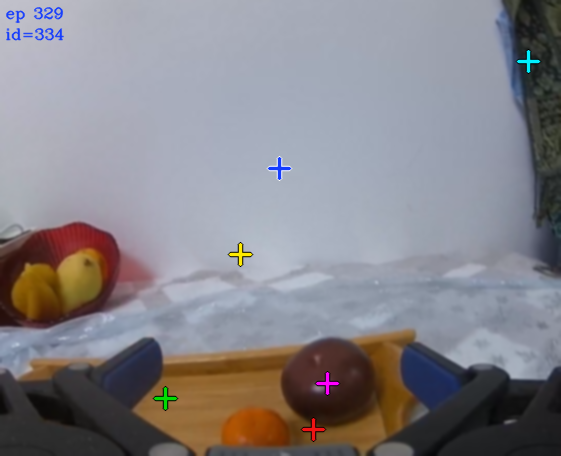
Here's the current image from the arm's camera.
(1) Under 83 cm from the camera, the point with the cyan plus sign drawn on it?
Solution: yes
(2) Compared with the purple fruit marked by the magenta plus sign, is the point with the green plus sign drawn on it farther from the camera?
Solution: yes
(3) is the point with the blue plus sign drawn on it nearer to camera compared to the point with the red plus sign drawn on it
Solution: no
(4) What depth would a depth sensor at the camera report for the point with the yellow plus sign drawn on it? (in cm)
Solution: 64.4 cm
